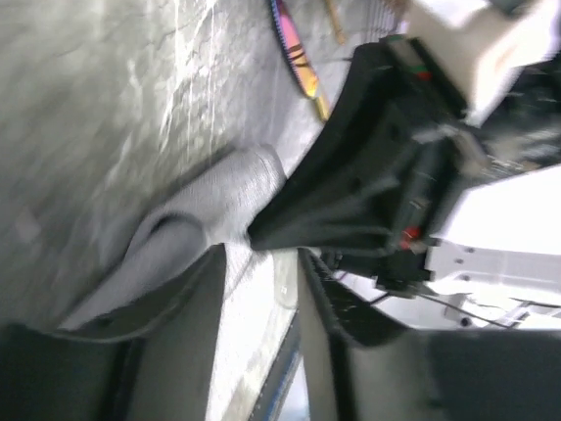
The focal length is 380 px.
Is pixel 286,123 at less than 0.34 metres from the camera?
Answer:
Yes
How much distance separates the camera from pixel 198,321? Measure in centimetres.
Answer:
9.6
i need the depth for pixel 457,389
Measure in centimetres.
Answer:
3.0
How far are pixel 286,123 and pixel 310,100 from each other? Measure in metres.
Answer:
0.054
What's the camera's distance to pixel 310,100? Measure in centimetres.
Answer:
31.5
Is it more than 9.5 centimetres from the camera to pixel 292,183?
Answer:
Yes
